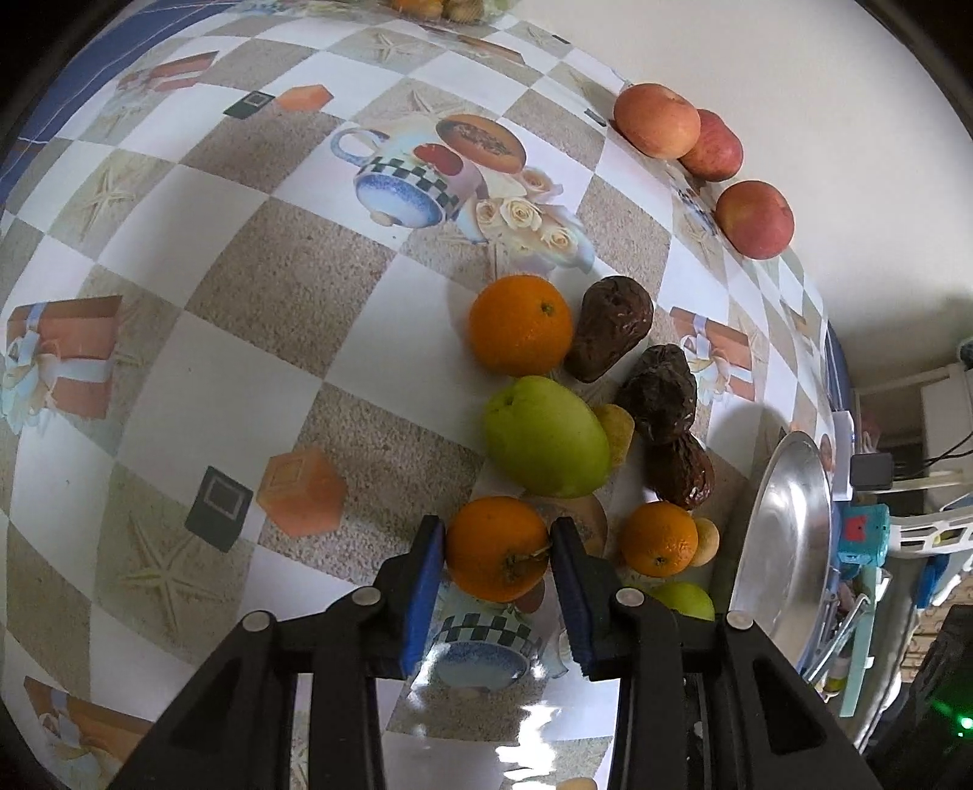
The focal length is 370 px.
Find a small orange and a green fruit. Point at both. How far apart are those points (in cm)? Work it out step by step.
Small orange: at (522, 330), depth: about 12.2 cm
Green fruit: at (545, 437), depth: about 11.5 cm
Gap across the image: about 3.6 cm
Depth gap = 12.2 - 11.5 = 0.7 cm
Straight-line distance = sqrt(gap across the image^2 + depth gap^2) = sqrt(3.6^2 + 0.7^2) = 3.7 cm
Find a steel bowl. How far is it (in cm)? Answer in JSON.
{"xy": [782, 572], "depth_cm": 24.3}
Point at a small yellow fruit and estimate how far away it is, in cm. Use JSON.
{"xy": [707, 530], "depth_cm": 16.6}
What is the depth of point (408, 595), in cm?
8.0
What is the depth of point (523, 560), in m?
0.114
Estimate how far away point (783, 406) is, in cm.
24.8
